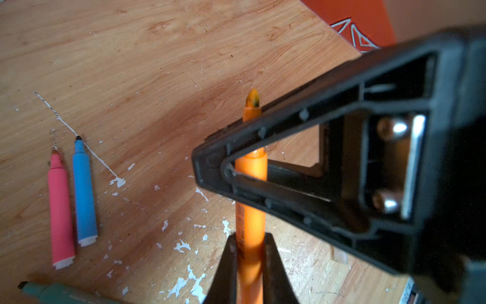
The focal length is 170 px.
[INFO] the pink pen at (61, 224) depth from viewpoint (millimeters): 178
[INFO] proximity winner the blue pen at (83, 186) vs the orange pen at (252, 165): orange pen
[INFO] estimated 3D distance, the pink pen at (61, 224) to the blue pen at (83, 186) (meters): 0.038
